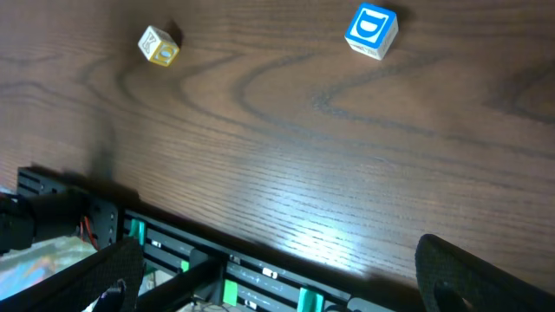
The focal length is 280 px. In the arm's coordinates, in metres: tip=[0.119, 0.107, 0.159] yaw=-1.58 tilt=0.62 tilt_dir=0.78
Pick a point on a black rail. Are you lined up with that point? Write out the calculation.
Black rail: at (259, 269)
Where the gripper would land if lowered straight down: (363, 193)
Error right in the picture ≈ -0.098 m
Error up in the picture ≈ -0.082 m
Picture right, in the arm's axes = (cos(yaw), sin(yaw)) = (cos(-1.58), sin(-1.58)) = (-0.009, -1.000)
Picture up, in the arm's axes = (-sin(yaw), cos(yaw)) = (1.000, -0.009)
Move = error right * picture right + error up * picture up = -0.098 * (-0.009, -1.000) + (-0.082) * (1.000, -0.009) = (-0.081, 0.099) m
New position = tip + move = (0.119, 0.107) + (-0.081, 0.099) = (0.038, 0.206) m
Length of the move = sqrt((-0.081)^2 + 0.099^2) = 0.128 m
Lined up (within 0.02 m)? 0.128 >= 0.02, so no
